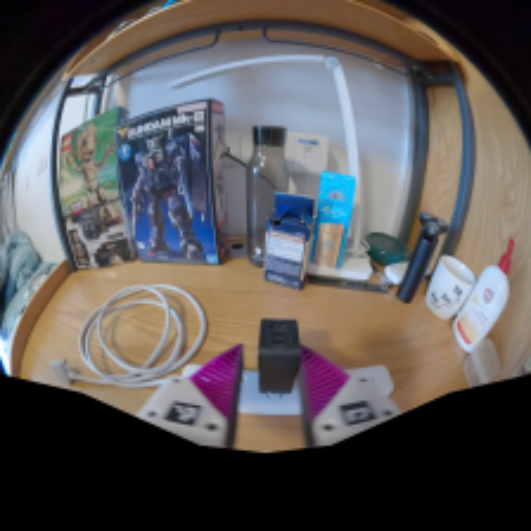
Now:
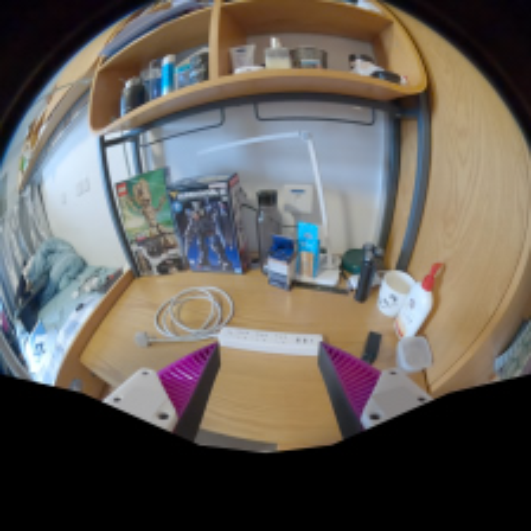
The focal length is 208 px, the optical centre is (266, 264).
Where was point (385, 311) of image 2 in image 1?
[439, 312]
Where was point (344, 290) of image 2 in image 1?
[379, 286]
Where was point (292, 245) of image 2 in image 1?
[312, 209]
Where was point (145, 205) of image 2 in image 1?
[87, 159]
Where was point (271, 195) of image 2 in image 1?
[277, 130]
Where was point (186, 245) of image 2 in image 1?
[133, 217]
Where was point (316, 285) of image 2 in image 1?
[340, 280]
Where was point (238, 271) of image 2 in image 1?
[211, 260]
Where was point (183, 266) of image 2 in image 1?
[129, 254]
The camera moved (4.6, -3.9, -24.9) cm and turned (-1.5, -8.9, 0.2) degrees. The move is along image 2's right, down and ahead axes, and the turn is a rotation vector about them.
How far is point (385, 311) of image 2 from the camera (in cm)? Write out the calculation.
Match in image 1: (439, 312)
Lens distortion: too large to triangulate
Estimated depth ≈ 46.1 cm
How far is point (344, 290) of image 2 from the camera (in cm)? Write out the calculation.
Match in image 1: (379, 286)
Lens distortion: too large to triangulate
Estimated depth ≈ 56.1 cm
